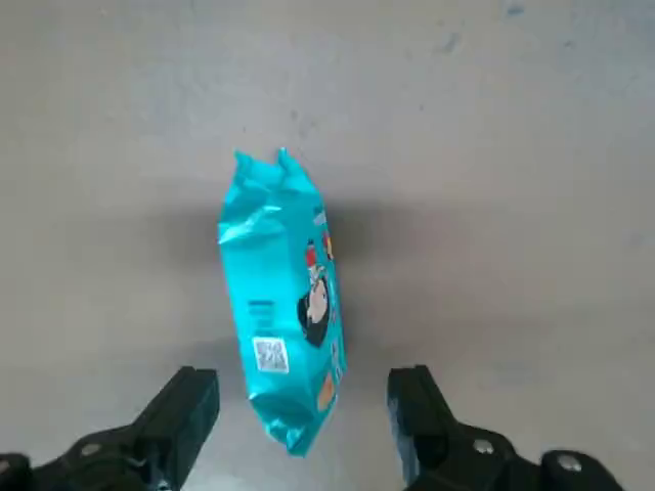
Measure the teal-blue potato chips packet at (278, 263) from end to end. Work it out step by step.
Physical size ≈ 12.2 cm
Edge pixels: (259, 160), (312, 442)
Size in the image = √((312 − 259)² + (442 − 160)²) = 287 px
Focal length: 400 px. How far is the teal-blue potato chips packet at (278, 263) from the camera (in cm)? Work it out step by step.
Depth = focal length × physical size ÷ size in the image = 400 × 12.2 ÷ 287 = 17.0 cm
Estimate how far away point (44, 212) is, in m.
0.186
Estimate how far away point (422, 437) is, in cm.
9.7
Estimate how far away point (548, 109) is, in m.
0.198
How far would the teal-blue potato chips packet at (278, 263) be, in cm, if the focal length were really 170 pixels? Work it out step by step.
Depth = focal length × physical size ÷ size in the image = 170 × 12.2 ÷ 287 = 7.2 cm
